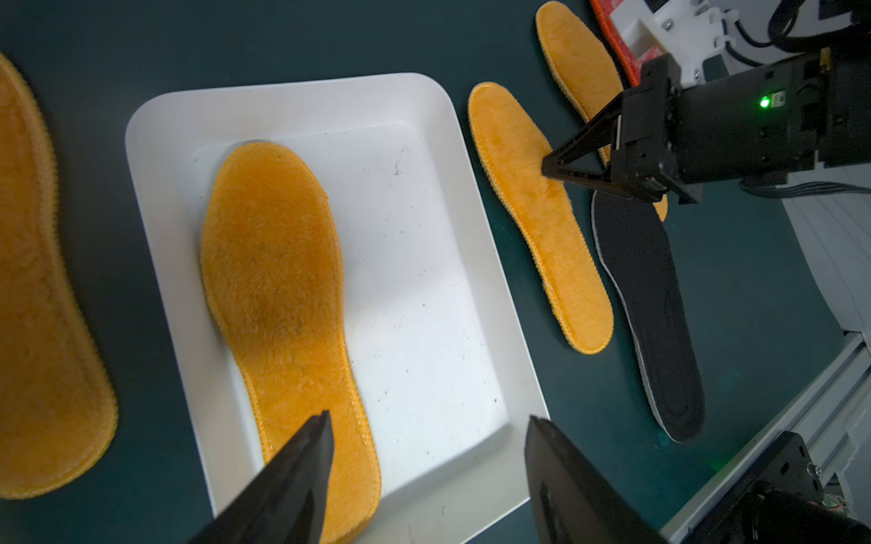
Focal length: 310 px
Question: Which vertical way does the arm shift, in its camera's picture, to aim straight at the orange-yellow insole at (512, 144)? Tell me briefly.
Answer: Up, as the camera sees it.

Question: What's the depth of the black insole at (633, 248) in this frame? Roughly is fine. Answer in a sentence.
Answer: The depth is 0.29 m.

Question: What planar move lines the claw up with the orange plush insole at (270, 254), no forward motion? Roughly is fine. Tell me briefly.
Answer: 0.10 m left and 0.01 m up, then it's aligned.

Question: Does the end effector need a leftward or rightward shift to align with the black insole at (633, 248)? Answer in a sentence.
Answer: For the black insole at (633, 248), it's right.

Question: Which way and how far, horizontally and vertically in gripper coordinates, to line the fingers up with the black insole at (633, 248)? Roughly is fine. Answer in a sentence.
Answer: The in-plane displacement from the gripper axis to the black insole at (633, 248) amounts to 0.19 m right and 0.03 m down.

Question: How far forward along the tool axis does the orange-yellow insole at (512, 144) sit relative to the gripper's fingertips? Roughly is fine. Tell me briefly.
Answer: 0.21 m forward.

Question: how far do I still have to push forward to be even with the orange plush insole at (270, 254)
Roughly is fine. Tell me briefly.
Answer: Approx. 0.11 m.

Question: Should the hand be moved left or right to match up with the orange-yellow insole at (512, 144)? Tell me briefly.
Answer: Looks like right.

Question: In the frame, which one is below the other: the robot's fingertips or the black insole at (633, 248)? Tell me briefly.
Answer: The robot's fingertips appear below the black insole at (633, 248) in the frame.

